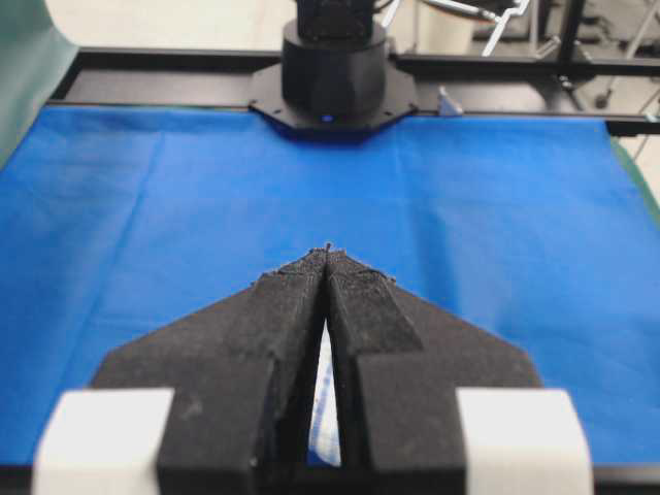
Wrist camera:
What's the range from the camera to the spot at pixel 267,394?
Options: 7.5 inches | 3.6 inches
3.6 inches
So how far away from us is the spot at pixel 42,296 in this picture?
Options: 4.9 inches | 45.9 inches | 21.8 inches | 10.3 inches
21.8 inches
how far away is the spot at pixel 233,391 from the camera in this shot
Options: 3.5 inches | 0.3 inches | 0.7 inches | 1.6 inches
3.5 inches
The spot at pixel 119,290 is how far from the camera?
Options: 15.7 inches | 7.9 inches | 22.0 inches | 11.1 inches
22.0 inches
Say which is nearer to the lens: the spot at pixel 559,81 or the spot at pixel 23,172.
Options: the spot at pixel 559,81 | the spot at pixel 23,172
the spot at pixel 23,172
